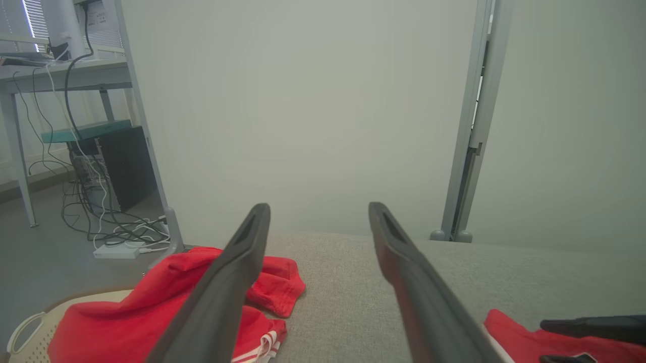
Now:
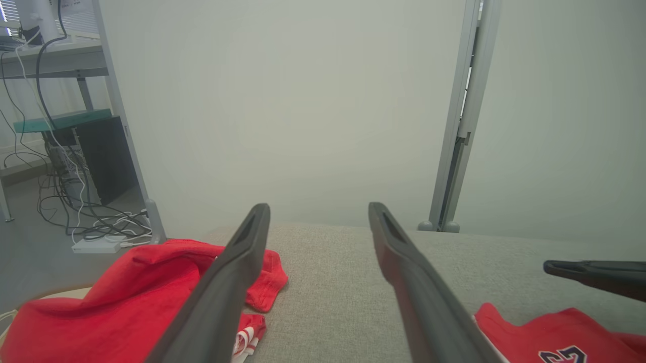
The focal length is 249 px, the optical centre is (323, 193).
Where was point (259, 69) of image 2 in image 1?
[275, 84]
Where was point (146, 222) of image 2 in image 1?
[164, 229]
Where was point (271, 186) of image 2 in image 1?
[285, 195]
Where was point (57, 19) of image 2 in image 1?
[84, 36]
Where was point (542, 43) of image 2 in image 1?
[553, 55]
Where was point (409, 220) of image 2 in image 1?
[420, 228]
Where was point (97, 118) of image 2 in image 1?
[118, 129]
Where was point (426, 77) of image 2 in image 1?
[437, 89]
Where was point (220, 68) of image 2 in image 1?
[238, 83]
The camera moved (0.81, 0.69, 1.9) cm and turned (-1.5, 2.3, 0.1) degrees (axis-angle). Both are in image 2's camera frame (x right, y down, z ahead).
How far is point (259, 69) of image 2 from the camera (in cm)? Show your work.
In image 1: (275, 84)
Lens distortion: small
With the camera's turn undone = (275, 84) rotated by (1.5, -2.3, -0.1) degrees = (264, 75)
Shift in y = 75 - 69 = 6 px, too small to triangulate
Depth by eye ≈ 65.2 cm
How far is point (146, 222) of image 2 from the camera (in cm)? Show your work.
In image 1: (164, 229)
Lens distortion: small
With the camera's turn undone = (164, 229) rotated by (1.5, -2.3, -0.1) degrees = (150, 224)
Shift in x = 150 - 146 = 4 px, too small to triangulate
Depth by eye ≈ 123.0 cm
